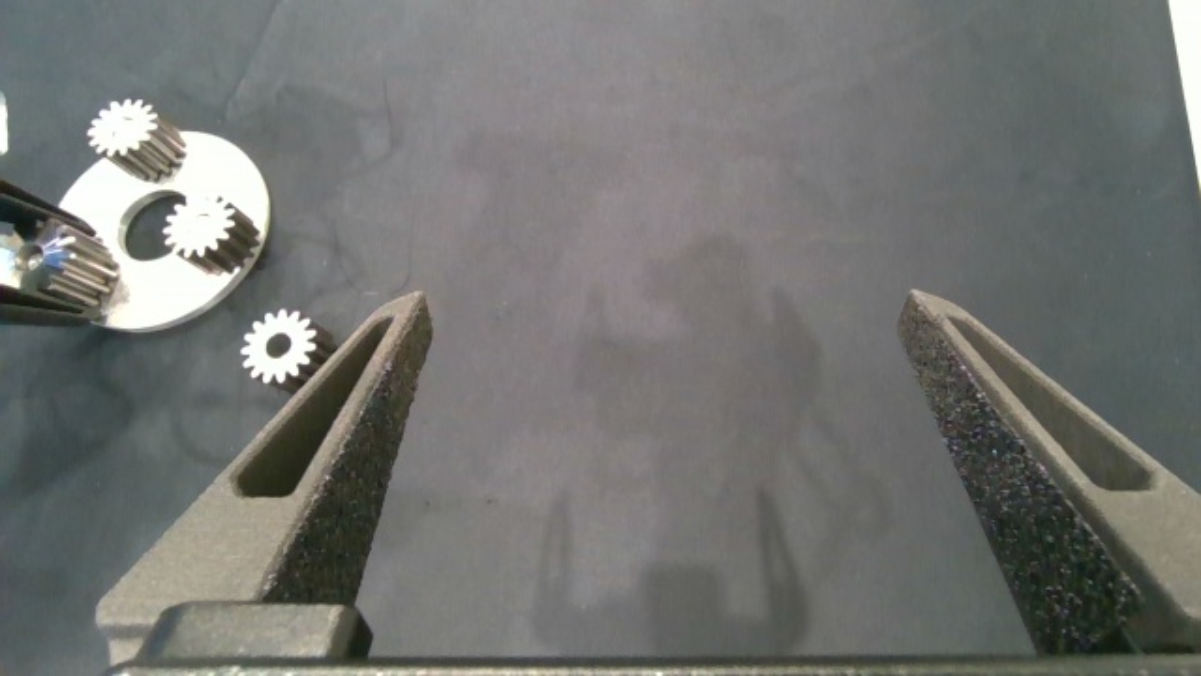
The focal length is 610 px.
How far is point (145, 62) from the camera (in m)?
0.44
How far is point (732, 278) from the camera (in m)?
0.35
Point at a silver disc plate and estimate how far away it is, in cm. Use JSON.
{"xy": [164, 291], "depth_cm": 36.5}
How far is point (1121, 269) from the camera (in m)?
0.34
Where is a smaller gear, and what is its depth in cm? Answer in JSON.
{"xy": [289, 344], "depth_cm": 34.0}
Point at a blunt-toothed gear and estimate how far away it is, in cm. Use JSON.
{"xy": [136, 139], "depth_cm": 36.9}
